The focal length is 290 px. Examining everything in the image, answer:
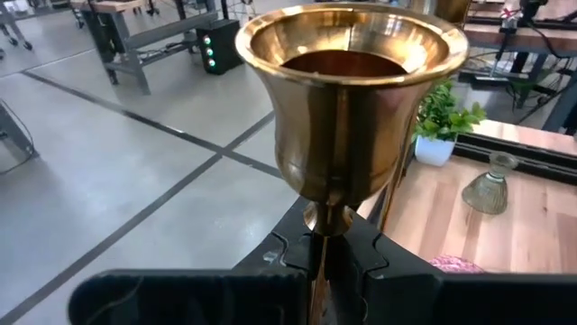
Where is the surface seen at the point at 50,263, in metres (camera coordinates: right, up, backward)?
(-1.234, -0.503, -1.489)

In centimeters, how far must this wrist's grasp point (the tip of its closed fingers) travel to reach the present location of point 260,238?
148.8

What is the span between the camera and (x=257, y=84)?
3.15m

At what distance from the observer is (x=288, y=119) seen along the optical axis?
6.4cm

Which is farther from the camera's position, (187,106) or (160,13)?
(160,13)

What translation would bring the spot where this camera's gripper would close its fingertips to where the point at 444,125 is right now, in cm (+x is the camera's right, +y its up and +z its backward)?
(26.5, 9.1, -41.1)

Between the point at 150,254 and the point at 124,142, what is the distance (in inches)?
49.81

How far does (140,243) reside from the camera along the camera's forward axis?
5.121 ft

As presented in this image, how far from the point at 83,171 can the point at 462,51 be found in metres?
2.54

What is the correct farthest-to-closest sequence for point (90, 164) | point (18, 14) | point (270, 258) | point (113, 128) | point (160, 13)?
point (18, 14) → point (160, 13) → point (113, 128) → point (90, 164) → point (270, 258)

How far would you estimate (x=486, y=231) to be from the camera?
46.7cm

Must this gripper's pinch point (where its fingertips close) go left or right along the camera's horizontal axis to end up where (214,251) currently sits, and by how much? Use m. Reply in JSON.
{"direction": "left", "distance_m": 0.400}

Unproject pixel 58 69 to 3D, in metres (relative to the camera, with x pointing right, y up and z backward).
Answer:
(-3.051, 1.253, -3.795)

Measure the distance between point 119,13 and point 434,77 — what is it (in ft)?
11.37

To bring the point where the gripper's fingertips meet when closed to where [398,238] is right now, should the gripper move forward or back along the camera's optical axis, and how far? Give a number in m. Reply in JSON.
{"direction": "forward", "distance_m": 0.355}

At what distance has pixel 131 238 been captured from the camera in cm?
158.7

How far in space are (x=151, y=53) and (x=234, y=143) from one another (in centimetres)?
188.9

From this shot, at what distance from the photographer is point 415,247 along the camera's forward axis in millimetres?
451

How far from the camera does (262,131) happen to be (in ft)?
7.86

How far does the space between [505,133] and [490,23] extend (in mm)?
1060

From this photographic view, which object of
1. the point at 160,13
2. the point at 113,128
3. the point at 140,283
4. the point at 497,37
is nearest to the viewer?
the point at 140,283

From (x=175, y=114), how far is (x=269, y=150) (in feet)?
3.63

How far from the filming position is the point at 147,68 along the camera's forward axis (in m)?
3.66

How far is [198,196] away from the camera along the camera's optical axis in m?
1.82

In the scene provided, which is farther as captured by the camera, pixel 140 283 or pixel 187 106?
pixel 187 106

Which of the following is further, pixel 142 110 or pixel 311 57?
pixel 142 110

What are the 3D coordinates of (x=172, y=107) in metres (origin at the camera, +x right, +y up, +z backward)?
(-1.140, 0.557, -2.821)
